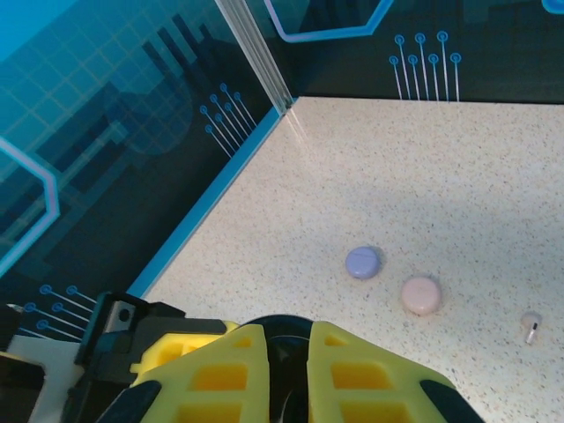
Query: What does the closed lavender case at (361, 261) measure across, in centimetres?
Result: That'd be about 5.0 centimetres.
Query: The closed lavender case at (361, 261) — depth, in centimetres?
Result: The closed lavender case at (361, 261) sits about 49.6 centimetres away.
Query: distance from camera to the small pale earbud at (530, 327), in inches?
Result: It's about 14.7 inches away.
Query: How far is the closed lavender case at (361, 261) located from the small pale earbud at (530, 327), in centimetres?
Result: I get 20.8 centimetres.
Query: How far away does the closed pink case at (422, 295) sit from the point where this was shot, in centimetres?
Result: It's roughly 43.2 centimetres from the lens.
